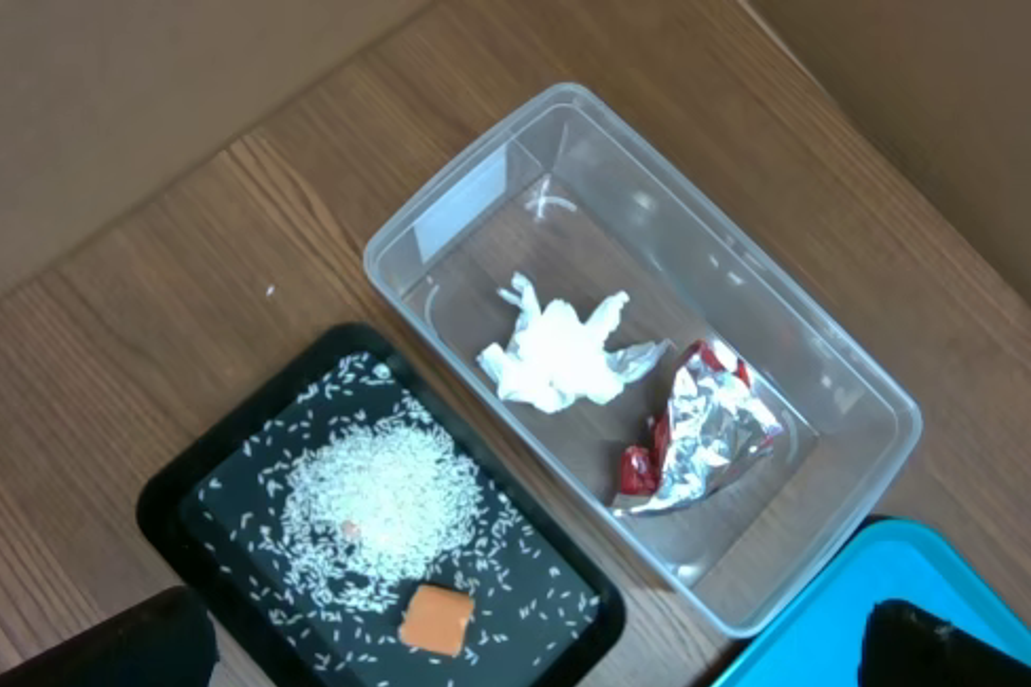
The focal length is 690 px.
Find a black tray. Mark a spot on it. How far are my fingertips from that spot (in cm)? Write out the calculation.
Where the fingertips would meet: at (531, 625), depth: about 9.5 cm
Black tray: at (195, 518), depth: about 44.9 cm
Ahead = object depth - fingertip depth = 44.9 - 9.5 = 35.4 cm
Right of the fingertips: about -22.5 cm
Down from the fingertips: about 5.6 cm
Distance = sqrt(ahead^2 + right^2 + down^2) = sqrt(35.4^2 + (-22.5)^2 + 5.6^2) = 42.3 cm
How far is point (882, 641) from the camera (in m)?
0.091
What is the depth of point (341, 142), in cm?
51.4
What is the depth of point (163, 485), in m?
0.441
